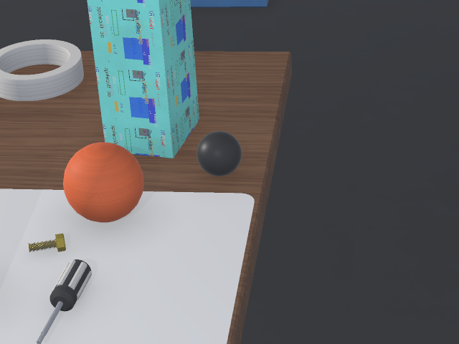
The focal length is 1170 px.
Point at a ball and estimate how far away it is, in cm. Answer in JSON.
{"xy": [219, 153], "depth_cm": 101.1}
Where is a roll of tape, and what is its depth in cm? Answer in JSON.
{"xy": [41, 82], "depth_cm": 117.7}
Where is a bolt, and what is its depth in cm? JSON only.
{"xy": [49, 244], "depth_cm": 94.2}
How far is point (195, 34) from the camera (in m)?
2.880
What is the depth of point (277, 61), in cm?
123.4
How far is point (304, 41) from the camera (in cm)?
280.4
